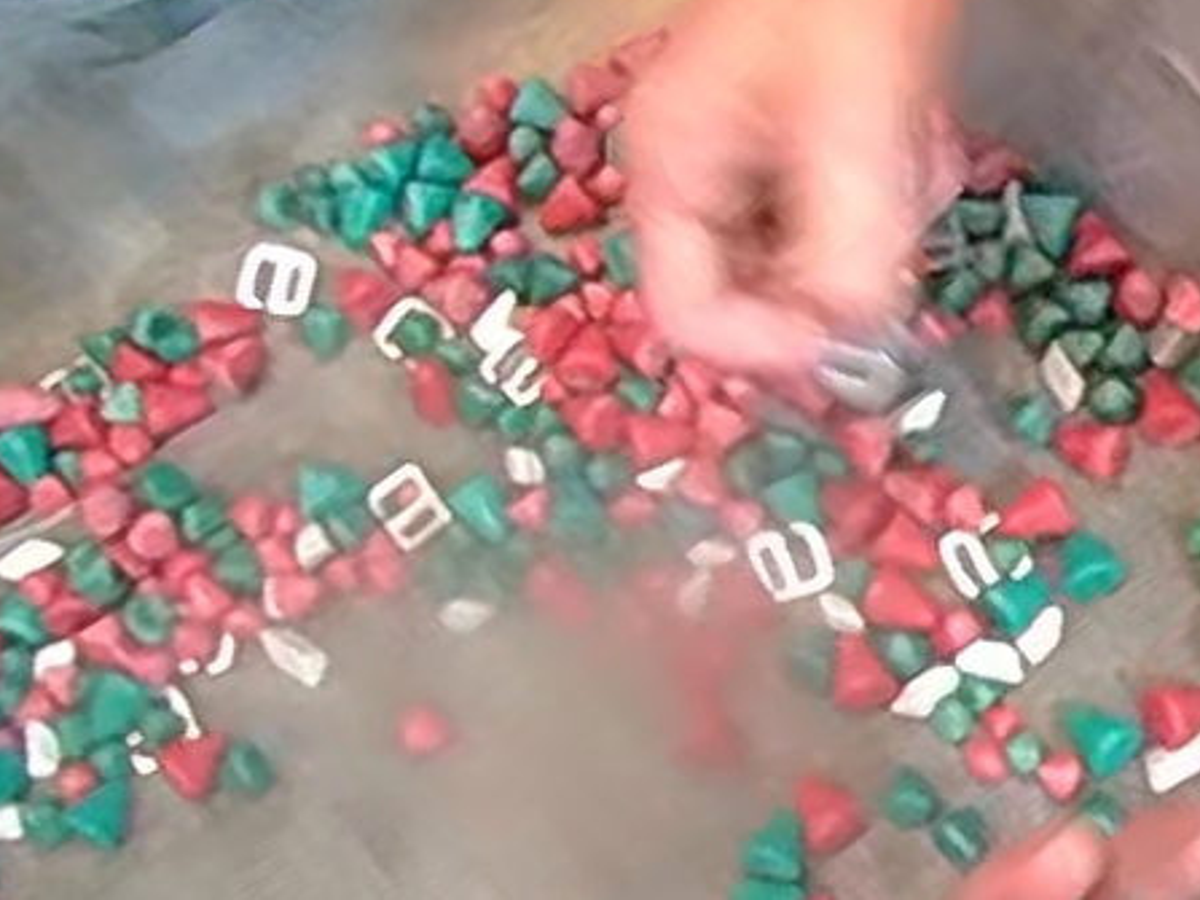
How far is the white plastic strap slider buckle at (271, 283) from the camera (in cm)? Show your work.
Edges: (238, 270), (314, 289)
Physical span ≈ 2.1 cm
Span in the image = √((314 − 238)² + (289 − 270)²) = 78 px
Focal length ≈ 1840 px
Distance = focal length × physical span ÷ span in the image = 1840 × 2.1 ÷ 78 = 49.5 cm
